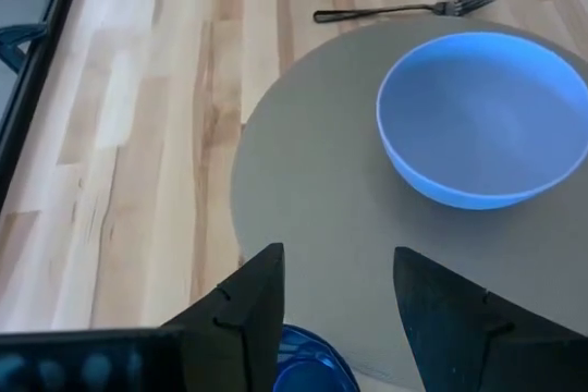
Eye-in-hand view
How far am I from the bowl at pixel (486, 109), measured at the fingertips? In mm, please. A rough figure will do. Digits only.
276
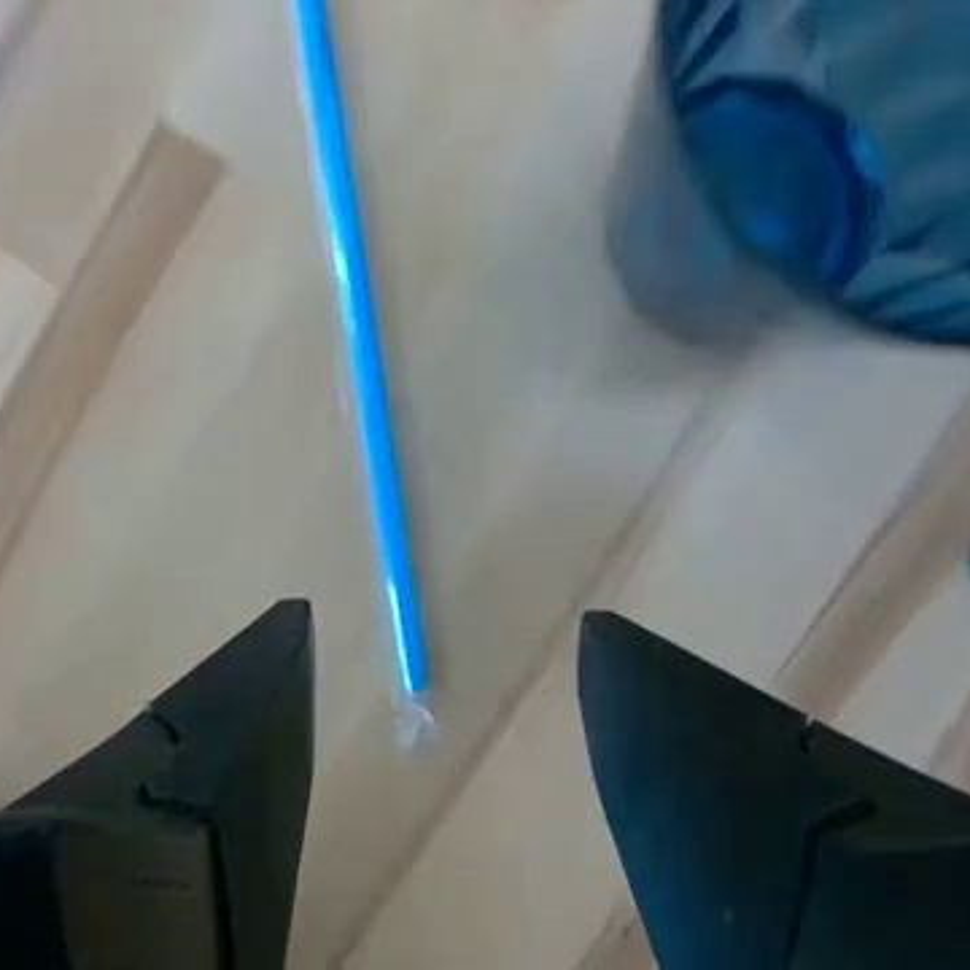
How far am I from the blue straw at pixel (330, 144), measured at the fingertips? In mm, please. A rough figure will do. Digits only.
167
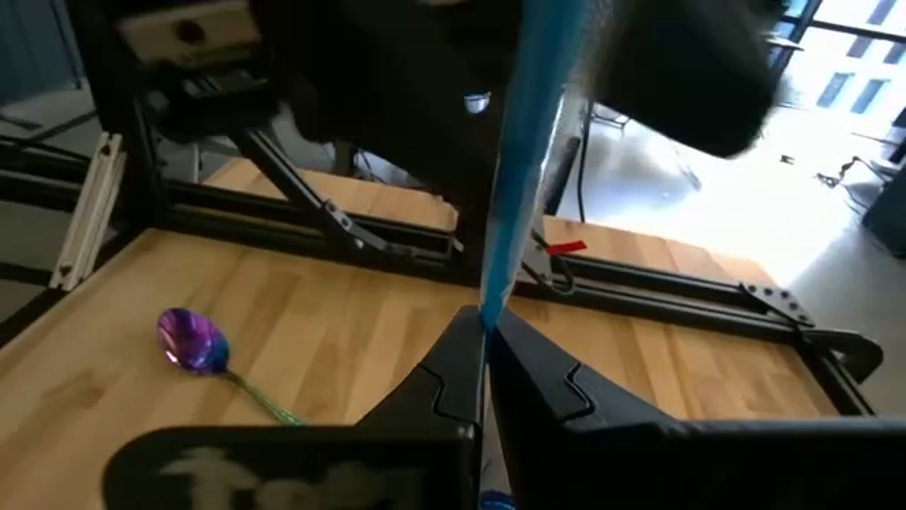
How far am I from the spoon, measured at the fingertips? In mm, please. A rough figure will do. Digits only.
338
